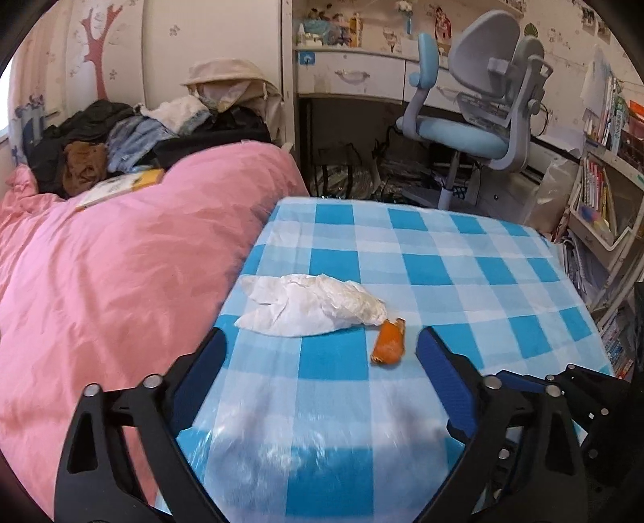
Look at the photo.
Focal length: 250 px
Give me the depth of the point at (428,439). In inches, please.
Somewhere near 5.3 inches.
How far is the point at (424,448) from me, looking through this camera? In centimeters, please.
12.9 centimeters from the camera.
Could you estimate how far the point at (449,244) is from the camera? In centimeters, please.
The point at (449,244) sits about 31.8 centimeters away.
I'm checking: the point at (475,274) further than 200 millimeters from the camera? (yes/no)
Yes
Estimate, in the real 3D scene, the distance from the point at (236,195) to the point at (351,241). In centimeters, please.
About 18.6 centimeters apart.
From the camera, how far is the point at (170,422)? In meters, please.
The depth is 0.054 meters.
